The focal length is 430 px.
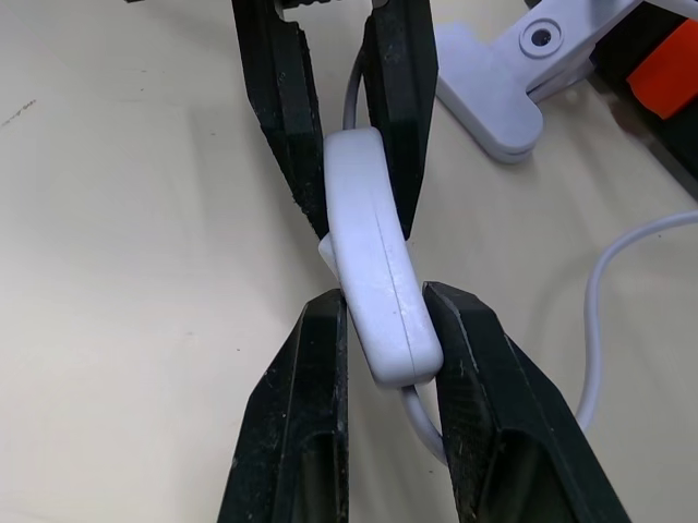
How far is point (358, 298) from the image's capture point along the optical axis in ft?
0.279

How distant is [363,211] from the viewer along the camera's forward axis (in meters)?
0.092

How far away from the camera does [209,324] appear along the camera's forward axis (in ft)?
0.497

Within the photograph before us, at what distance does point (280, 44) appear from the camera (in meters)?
0.100

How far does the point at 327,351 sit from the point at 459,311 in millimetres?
26

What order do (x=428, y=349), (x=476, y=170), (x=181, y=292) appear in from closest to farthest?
1. (x=428, y=349)
2. (x=181, y=292)
3. (x=476, y=170)

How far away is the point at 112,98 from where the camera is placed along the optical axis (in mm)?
178

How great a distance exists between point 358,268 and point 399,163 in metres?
0.030

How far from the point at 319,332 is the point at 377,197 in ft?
0.110

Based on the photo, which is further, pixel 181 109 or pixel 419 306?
pixel 181 109

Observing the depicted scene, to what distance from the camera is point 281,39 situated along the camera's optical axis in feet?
0.329

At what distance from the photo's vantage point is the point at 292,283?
0.535 ft

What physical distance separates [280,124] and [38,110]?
0.441 feet

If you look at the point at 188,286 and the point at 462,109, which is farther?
the point at 462,109

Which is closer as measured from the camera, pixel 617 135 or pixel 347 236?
pixel 347 236

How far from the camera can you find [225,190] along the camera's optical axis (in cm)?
17.3

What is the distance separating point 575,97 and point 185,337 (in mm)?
236

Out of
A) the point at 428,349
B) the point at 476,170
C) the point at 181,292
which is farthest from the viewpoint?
the point at 476,170

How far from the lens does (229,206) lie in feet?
0.559

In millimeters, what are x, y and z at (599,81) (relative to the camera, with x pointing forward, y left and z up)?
(247, -148, 105)

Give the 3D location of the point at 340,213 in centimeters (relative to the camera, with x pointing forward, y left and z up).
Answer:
(9.2, 0.1, 1.0)

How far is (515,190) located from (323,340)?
0.530 feet

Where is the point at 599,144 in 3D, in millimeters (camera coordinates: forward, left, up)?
(227, -137, 62)
